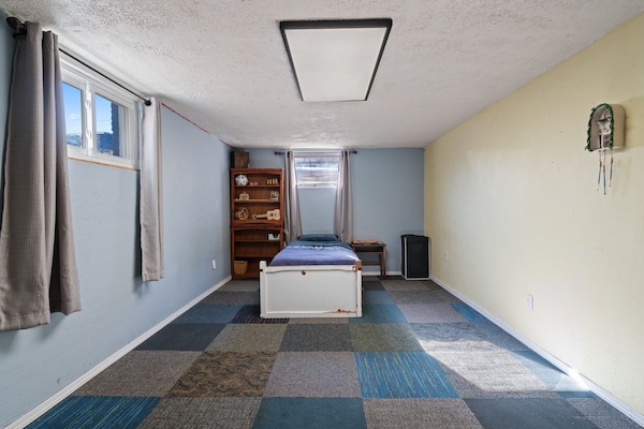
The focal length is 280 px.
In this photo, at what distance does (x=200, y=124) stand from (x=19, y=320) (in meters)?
2.53

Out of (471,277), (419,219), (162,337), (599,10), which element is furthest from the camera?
(419,219)

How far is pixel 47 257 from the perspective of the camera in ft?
5.09

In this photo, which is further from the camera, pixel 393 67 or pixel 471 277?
pixel 471 277

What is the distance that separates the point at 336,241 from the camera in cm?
440

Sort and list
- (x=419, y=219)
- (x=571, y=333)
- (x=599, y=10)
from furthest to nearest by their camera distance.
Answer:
(x=419, y=219) → (x=571, y=333) → (x=599, y=10)

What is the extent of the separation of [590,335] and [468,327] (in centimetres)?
99

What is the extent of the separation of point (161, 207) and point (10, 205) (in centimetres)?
109

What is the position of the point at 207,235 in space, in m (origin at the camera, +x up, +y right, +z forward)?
(-0.27, -1.49, 3.73)

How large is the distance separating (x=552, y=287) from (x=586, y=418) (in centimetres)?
80

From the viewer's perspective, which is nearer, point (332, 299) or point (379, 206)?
point (332, 299)

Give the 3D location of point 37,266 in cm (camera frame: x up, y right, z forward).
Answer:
(-27, -145, 148)

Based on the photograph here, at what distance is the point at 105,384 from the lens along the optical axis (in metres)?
1.83

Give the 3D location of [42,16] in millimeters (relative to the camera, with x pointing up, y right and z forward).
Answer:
(1024, -1444, 1502)

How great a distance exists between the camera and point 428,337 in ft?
7.91

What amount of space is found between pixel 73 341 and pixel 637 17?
12.0ft

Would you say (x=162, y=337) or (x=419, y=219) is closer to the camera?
(x=162, y=337)

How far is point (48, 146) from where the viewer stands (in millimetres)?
1549

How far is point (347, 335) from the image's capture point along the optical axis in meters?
2.50

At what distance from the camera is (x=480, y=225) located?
2.96 m

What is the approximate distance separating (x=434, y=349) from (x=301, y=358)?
3.41 feet

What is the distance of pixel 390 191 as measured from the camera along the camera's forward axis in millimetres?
4772

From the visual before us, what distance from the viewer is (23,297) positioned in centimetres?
146
